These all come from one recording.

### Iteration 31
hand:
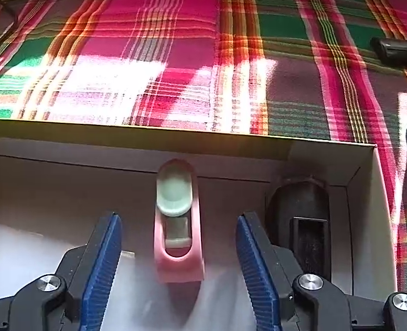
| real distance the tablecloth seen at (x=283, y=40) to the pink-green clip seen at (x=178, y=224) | 0.16 m |

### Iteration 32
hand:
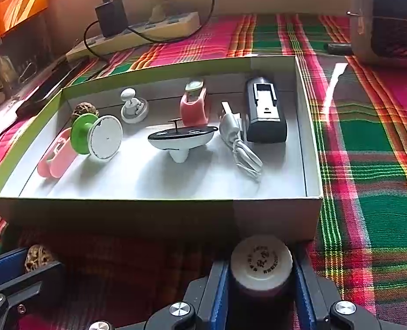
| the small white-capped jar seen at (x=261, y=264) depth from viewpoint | 0.10 m |
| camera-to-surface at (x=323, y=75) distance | 0.24 m |
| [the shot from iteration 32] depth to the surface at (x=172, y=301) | 0.12 m |
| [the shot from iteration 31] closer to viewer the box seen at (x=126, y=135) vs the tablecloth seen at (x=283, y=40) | the box |
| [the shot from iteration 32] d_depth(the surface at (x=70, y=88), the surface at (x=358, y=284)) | 0.16 m |
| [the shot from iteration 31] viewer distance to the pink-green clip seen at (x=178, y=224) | 0.12 m |
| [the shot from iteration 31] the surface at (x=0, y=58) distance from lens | 0.22 m |
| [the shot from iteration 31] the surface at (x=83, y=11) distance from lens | 0.24 m |
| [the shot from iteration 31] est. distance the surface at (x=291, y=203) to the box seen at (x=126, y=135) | 0.07 m |
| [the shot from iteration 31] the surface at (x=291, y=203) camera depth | 0.12 m |
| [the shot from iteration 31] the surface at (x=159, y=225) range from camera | 0.12 m |
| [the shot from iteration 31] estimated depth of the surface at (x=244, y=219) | 0.12 m |
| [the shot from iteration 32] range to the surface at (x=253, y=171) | 0.16 m |
